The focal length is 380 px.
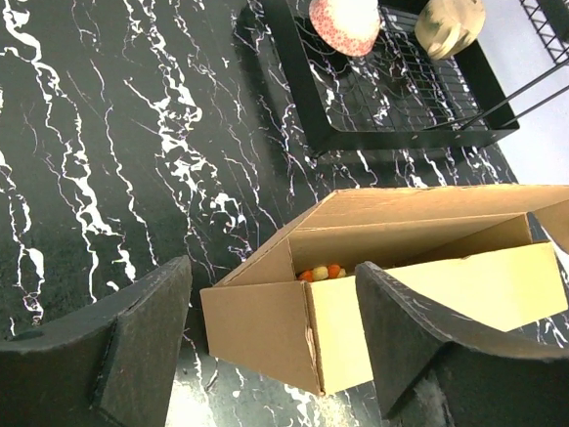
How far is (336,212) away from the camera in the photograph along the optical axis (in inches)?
7.90

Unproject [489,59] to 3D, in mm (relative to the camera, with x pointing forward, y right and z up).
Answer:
(755, 404, 305)

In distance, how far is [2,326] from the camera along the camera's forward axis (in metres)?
0.290

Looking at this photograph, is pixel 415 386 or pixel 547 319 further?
pixel 547 319

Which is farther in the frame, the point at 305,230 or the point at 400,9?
the point at 400,9

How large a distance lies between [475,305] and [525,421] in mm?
233

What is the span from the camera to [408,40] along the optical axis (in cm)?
71.6

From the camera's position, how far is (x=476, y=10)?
2.052ft

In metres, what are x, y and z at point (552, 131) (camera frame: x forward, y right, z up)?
(0.690, 0.485, 0.148)

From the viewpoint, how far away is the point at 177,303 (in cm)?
13.0

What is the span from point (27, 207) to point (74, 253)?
0.187ft

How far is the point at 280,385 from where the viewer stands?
0.371 m

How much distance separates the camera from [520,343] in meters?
0.072

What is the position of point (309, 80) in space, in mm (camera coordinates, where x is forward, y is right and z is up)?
(458, 30, 159)

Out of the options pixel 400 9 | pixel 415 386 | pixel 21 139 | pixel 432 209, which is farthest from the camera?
pixel 400 9

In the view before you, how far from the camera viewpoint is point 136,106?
1.355ft

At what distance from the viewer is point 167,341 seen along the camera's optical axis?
0.392 ft

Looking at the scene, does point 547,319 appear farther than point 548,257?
Yes

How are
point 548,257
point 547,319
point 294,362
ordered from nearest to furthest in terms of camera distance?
point 294,362
point 548,257
point 547,319

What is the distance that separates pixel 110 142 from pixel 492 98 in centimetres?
62.6

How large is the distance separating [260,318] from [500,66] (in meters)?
0.745

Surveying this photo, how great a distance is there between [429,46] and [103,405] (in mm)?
723

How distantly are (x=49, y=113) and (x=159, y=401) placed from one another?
0.354 m
